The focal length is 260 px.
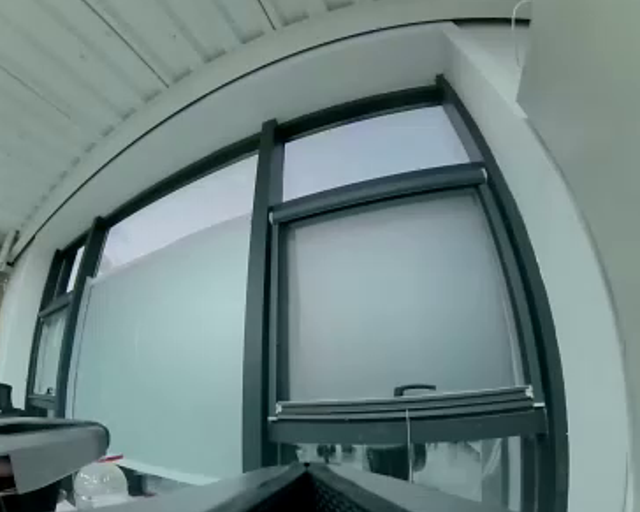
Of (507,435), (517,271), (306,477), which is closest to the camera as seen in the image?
(306,477)

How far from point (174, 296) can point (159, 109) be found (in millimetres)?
1186

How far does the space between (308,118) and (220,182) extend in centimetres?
63.7

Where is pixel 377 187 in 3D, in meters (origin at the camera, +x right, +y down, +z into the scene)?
(0.216, -0.266, 1.038)

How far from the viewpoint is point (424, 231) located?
100.4 centimetres

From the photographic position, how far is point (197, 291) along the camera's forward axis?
4.011 ft

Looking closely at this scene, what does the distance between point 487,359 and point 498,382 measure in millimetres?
79

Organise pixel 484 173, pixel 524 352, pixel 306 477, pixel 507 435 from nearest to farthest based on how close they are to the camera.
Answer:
pixel 306 477, pixel 507 435, pixel 524 352, pixel 484 173

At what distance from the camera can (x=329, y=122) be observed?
1534 millimetres

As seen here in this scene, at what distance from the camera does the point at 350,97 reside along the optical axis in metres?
1.464

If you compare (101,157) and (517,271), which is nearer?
(517,271)

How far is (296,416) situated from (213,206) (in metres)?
1.255

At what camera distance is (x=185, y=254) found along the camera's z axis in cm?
139.1

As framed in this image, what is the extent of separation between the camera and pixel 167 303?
1.259 meters

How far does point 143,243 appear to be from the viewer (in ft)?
5.394

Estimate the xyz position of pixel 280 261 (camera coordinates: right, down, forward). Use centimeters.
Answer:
(-15.5, 1.8, 105.4)

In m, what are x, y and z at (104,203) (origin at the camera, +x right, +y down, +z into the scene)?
(-1.735, -0.535, 1.872)

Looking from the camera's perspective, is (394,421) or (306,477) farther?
(394,421)

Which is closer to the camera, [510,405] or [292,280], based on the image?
[510,405]

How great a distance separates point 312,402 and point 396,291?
18.80 inches

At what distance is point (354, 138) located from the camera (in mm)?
1438

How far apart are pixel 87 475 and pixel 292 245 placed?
4.480ft

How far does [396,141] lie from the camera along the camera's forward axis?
4.378ft
